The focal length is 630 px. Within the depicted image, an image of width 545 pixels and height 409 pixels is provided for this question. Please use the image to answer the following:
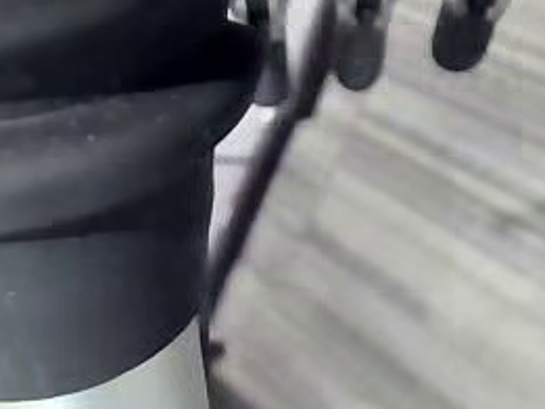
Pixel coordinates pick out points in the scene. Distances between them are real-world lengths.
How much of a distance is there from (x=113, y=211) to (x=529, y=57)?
2.000 feet

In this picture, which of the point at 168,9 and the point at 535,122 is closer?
the point at 168,9

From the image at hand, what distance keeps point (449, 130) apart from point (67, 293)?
62.9 centimetres

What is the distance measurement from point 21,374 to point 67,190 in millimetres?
24

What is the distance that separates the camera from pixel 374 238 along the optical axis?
728 mm

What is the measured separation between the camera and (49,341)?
7.3 centimetres

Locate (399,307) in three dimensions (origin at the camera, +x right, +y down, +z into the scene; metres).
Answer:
(0.143, 0.113, 0.708)

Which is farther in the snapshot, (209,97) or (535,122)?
(535,122)

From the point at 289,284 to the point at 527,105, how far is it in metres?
0.372

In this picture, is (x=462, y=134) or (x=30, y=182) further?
(x=462, y=134)

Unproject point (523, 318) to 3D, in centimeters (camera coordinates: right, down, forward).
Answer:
(24.5, 10.9, 61.6)

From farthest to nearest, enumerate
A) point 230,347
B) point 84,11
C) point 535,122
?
point 230,347, point 535,122, point 84,11

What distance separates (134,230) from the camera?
7.2 centimetres

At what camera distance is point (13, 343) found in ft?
0.238

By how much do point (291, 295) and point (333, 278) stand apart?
0.073 metres

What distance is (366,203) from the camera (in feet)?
2.404

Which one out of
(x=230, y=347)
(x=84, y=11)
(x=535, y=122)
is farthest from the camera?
(x=230, y=347)

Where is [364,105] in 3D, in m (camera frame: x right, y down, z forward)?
(0.109, -0.117, 0.728)

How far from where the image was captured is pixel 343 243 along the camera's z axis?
2.485 ft

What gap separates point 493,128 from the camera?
62.4 cm

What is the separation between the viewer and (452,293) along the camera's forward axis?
26.14 inches

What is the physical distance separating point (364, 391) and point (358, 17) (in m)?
0.650

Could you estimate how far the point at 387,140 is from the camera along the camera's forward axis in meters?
0.710
